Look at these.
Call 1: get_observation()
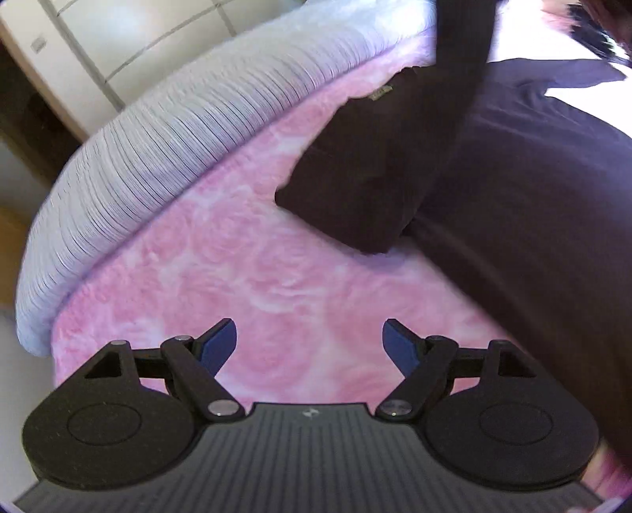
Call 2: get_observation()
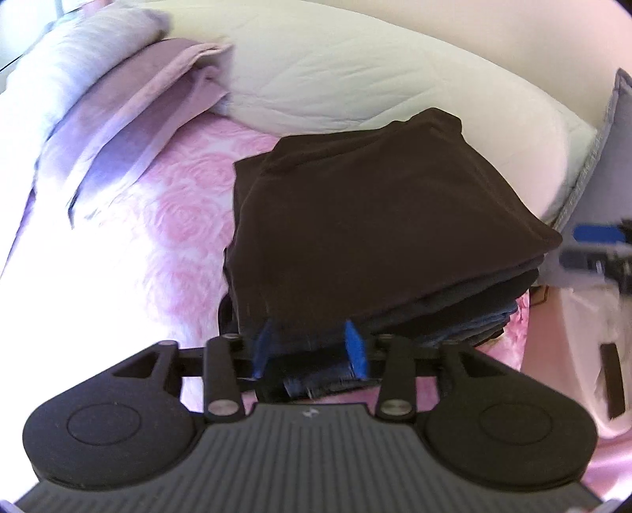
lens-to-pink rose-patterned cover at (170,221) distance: 440 millimeters
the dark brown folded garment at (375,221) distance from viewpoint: 232 millimeters
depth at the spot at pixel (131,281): 376 millimeters
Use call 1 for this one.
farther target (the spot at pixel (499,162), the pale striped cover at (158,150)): The pale striped cover at (158,150)
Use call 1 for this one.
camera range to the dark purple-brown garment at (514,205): 267 millimeters
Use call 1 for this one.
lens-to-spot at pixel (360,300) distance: 283 millimeters
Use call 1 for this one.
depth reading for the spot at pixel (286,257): 358 millimeters
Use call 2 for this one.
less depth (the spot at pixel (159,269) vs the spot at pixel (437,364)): The spot at pixel (437,364)
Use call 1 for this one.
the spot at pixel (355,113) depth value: 447 millimeters
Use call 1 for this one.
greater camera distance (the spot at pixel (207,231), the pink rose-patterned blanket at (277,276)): The spot at pixel (207,231)
